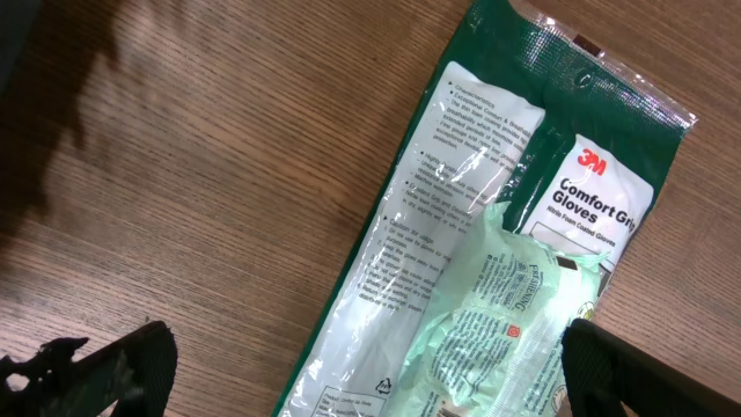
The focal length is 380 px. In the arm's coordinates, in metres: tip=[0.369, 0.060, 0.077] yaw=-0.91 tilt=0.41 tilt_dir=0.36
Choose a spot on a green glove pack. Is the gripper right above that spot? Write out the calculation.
Green glove pack: pixel (464, 209)
Going straight down, the gripper lands at: (346, 267)
Error right in the image ≈ 0.056 m
Error up in the image ≈ 0.028 m
Image right, in the arm's axes = (cos(yaw), sin(yaw)) = (cos(-0.91), sin(-0.91)) = (0.614, -0.790)
Image up, in the arm's axes = (-sin(yaw), cos(yaw)) = (0.790, 0.614)
Move = error right × image right + error up × image up = 0.056 × (0.614, -0.790) + 0.028 × (0.790, 0.614) = (0.057, -0.027) m
Goal = tip + move = (0.369, 0.060) + (0.057, -0.027) = (0.426, 0.033) m
Length of the move = √(0.057² + (-0.027)²) = 0.063 m
Lined up (within 0.02 m)? 0.063 ≥ 0.02, so no
